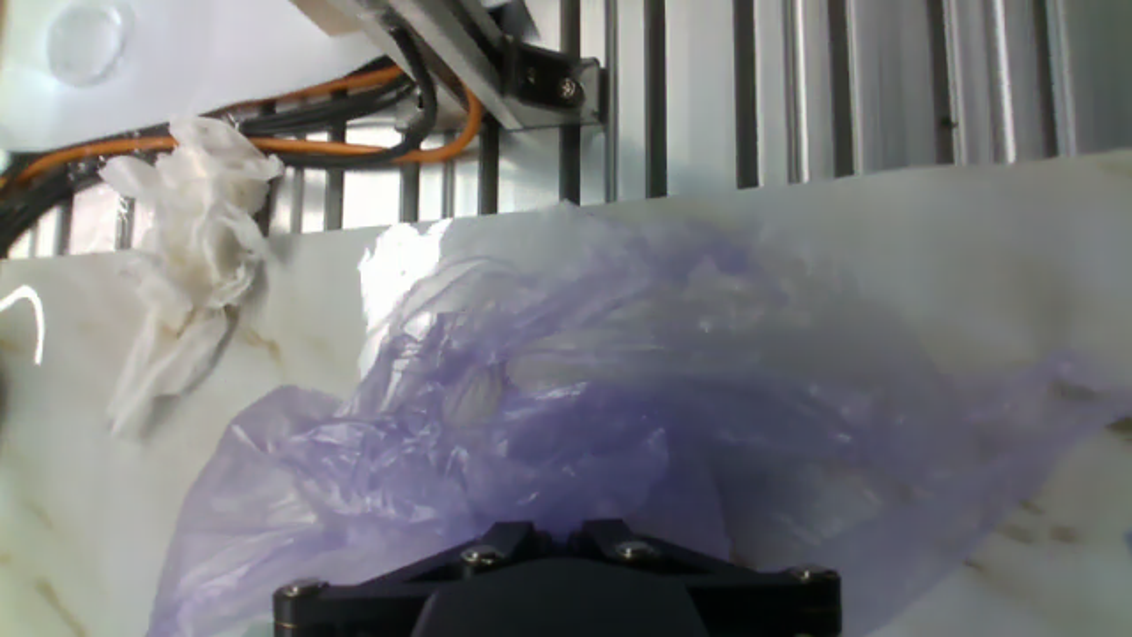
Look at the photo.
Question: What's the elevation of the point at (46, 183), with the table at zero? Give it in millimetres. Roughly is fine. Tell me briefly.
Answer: Its height is 0 mm.

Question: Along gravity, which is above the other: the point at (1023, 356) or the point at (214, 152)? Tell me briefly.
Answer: It's the point at (214, 152).

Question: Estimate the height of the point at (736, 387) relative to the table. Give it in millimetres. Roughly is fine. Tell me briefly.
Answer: It's 23 mm up.

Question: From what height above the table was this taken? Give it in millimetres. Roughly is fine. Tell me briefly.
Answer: It's 340 mm up.

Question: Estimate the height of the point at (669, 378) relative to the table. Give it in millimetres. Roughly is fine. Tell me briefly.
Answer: It's 31 mm up.

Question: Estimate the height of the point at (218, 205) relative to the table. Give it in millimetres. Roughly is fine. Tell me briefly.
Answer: Its height is 22 mm.

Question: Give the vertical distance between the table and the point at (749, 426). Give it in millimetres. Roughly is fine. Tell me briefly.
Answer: It's 31 mm up.

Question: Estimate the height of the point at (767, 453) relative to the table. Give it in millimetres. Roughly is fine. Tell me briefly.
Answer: Its height is 30 mm.

